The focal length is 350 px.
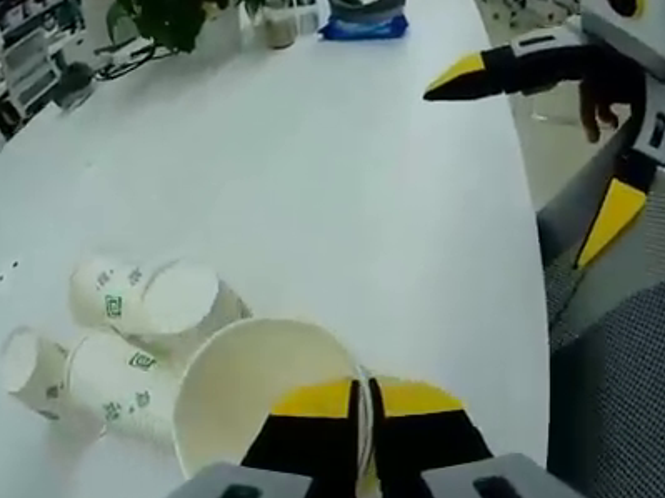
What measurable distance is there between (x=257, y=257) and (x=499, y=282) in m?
0.20

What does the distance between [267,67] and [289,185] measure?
350mm

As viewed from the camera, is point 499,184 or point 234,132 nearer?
point 499,184

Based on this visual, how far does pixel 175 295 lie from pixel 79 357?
0.09 metres

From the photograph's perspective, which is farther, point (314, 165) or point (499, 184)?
point (314, 165)

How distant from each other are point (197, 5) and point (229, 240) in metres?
0.51

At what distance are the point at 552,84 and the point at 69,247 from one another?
518 millimetres

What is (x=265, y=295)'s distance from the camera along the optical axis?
282mm

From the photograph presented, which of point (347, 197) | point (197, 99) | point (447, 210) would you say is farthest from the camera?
point (197, 99)

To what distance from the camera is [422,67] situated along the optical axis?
1.667 feet

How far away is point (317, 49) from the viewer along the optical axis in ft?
2.00

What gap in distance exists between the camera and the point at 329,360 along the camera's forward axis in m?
0.13

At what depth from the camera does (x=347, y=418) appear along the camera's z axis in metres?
0.09

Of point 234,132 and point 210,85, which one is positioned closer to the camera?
point 234,132

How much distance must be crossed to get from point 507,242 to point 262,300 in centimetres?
21.3

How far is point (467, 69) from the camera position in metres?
0.20

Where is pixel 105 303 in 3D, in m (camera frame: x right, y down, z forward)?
(-0.167, 0.044, 0.220)

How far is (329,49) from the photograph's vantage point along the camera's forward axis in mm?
600

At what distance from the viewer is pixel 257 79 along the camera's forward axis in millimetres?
548

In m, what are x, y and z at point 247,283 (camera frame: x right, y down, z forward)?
(-0.071, 0.030, 0.290)

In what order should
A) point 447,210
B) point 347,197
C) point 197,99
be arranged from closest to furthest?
1. point 447,210
2. point 347,197
3. point 197,99

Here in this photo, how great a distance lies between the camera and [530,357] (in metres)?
0.22

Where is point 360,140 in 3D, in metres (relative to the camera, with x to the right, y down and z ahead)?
(0.032, -0.125, 0.395)
